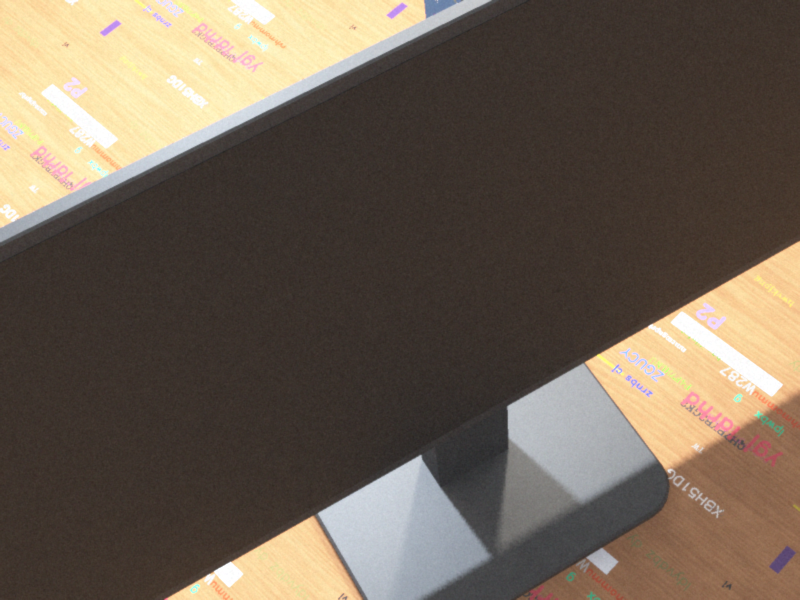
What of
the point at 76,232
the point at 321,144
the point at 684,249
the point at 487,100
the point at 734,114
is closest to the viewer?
the point at 76,232

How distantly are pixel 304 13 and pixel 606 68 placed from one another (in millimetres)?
597

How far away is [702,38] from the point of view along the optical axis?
62.8 centimetres

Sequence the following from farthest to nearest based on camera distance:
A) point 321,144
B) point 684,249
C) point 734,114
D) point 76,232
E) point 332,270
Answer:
point 684,249
point 734,114
point 332,270
point 321,144
point 76,232

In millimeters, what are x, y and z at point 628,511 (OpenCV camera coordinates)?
(153, 141, 889)

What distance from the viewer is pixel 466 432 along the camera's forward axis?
860mm

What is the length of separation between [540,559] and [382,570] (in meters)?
0.10

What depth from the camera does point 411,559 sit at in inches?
34.80

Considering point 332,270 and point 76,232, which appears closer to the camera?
point 76,232

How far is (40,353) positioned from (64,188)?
0.56m

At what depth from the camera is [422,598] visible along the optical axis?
87.0cm

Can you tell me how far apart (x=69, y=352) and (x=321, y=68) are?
2.006 ft

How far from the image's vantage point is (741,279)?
3.231 ft

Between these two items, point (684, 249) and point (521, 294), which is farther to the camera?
point (684, 249)

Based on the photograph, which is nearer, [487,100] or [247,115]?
[247,115]

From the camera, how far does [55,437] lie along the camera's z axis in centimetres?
59.9

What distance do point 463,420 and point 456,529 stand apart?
10.9 centimetres

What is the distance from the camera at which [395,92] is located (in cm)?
53.8

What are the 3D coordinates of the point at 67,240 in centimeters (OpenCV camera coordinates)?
(-12.5, -2.2, 50.2)

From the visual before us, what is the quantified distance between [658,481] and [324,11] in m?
0.51

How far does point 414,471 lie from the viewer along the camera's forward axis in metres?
0.92

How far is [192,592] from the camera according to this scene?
89.5 centimetres

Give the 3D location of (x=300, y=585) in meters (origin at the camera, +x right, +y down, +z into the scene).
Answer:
(-0.067, 0.191, 0.891)
